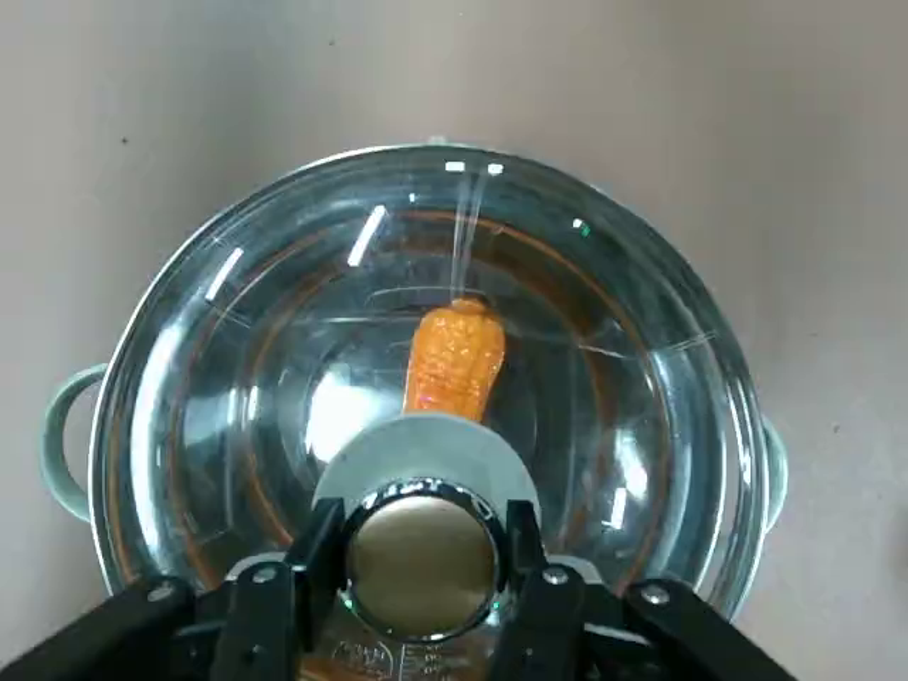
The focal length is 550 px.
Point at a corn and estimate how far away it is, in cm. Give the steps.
Location: (458, 339)
Edge pixels: (410, 351), (501, 363)
Span in the image = √((501 - 410)² + (363 - 351)²) = 92 px
Actual span ≈ 4.5 cm
Depth = focal length · actual span / span in the image = 550 · 4.5 / 92 = 26.9 cm
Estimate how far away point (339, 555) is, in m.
0.14
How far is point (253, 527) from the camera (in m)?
0.25
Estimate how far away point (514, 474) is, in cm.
16.3
